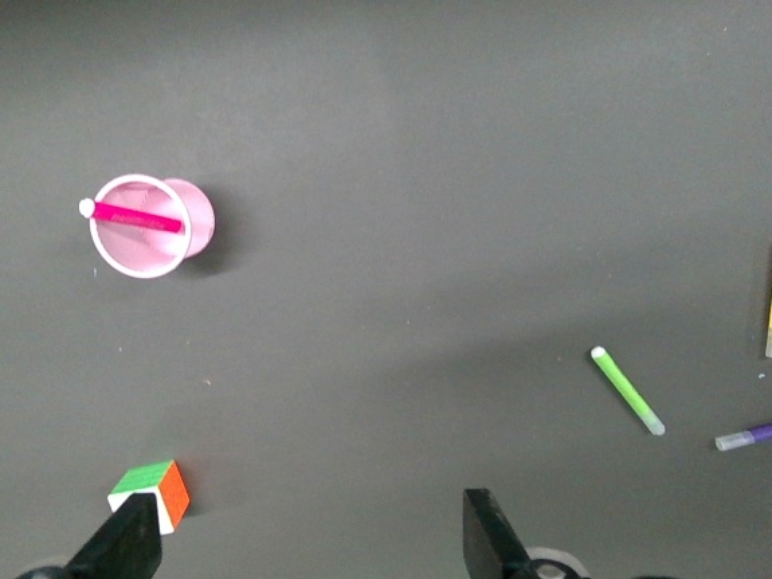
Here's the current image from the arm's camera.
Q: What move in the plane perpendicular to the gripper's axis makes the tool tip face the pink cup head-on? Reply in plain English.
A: Go 0.197 m to the left and 0.107 m up.
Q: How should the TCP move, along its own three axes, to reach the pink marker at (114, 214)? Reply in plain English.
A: The hand-frame displacement from the fingertips to the pink marker at (114, 214) is 0.192 m to the left, 0.136 m up and 0.299 m forward.
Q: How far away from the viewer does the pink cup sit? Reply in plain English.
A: 0.514 m or so.
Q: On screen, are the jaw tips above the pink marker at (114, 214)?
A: No.
